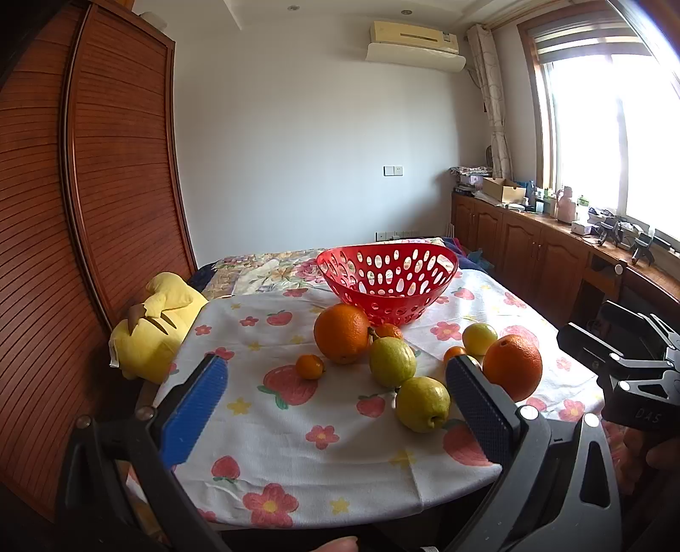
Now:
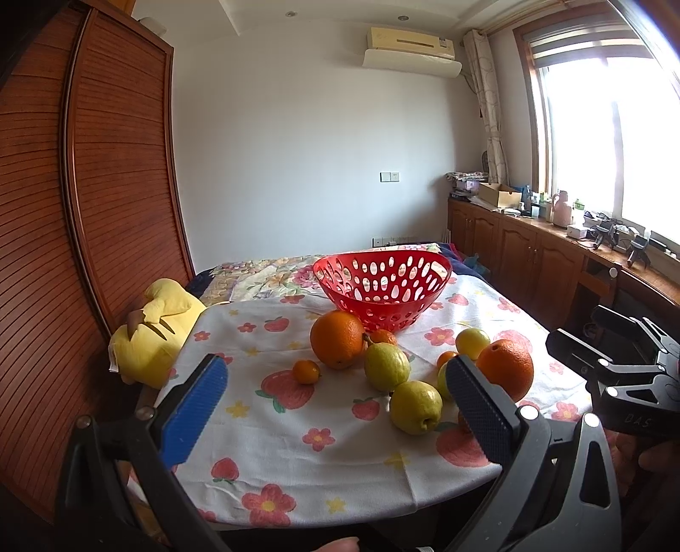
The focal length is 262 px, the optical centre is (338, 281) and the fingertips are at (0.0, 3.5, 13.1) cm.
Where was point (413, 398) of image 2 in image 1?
[420, 394]
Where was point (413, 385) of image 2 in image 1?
[420, 381]
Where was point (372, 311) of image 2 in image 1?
[377, 304]
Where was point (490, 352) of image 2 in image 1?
[498, 347]
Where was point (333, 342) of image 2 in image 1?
[338, 337]
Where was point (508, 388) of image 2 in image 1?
[513, 386]
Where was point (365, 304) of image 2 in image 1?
[370, 297]
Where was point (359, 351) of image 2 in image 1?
[364, 345]
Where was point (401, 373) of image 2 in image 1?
[407, 368]
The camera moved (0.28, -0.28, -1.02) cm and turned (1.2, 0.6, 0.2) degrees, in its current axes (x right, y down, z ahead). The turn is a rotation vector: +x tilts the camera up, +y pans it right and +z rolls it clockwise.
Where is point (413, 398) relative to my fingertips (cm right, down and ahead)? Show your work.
Same point in image 1: (420, 394)
Lens distortion: too large to triangulate
Depth by eye ≈ 23.9 cm
Right of the camera ≈ 7.7 cm
Down from the camera ≈ 11.9 cm
From the fingertips = (right, down, depth) − fingertips = (7.7, 11.9, 23.9) − (0.0, 3.5, 13.1) = (7.7, 8.4, 10.8) cm
Is that point where the fingertips would close? no
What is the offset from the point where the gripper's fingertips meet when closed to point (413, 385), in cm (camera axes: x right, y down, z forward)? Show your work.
Same point in image 1: (420, 381)
Lens distortion: small
Corrected for the turn = (420, 381) rotated by (-1.2, -0.6, -0.2) degrees = (418, 387)
Disparity in x = 418 − 413 = 5 px, too small to triangulate
Depth by eye ≈ 25.4 cm
Right of the camera ≈ 8.0 cm
Down from the camera ≈ 11.0 cm
From the fingertips = (right, down, depth) − fingertips = (8.0, 11.0, 25.4) − (0.0, 3.5, 13.1) = (8.0, 7.5, 12.3) cm
Is that point where the fingertips would close? no
